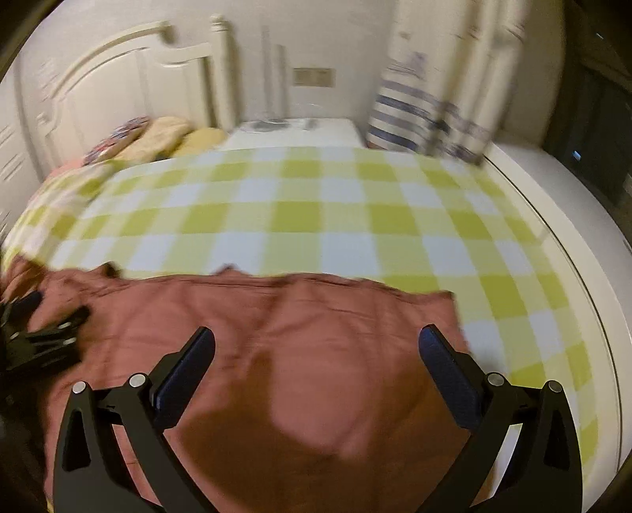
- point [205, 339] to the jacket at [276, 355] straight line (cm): 5.9
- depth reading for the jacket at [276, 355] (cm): 14.3
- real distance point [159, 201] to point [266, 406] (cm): 30.4
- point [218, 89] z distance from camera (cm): 72.9
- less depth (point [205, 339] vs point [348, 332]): point [205, 339]
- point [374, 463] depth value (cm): 9.9
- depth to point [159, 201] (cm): 28.6
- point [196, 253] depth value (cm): 22.4
